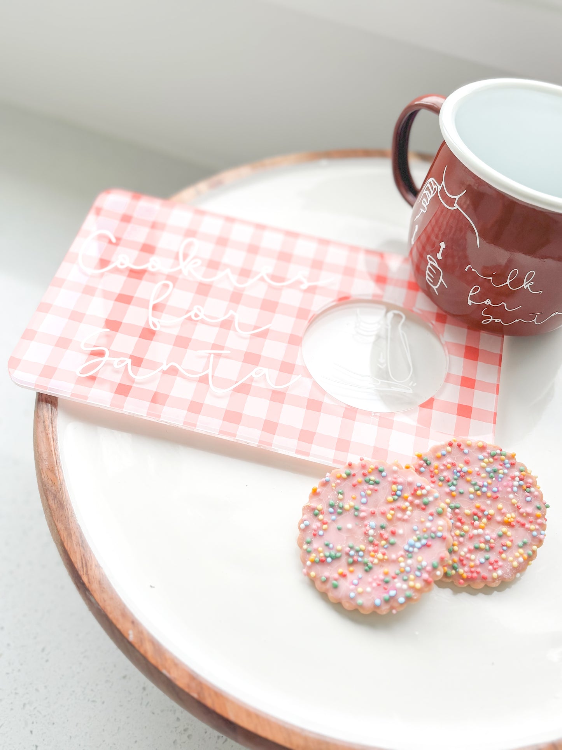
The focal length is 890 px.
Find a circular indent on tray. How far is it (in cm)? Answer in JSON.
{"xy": [374, 355], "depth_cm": 38.8}
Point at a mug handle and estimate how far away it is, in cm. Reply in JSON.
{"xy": [403, 141], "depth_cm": 40.1}
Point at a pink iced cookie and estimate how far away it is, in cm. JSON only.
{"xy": [373, 535], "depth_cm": 33.2}
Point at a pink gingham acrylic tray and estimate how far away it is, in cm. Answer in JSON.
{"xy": [249, 337], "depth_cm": 38.5}
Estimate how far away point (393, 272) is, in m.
0.413
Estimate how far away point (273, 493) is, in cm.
35.1
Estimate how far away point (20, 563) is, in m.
0.503
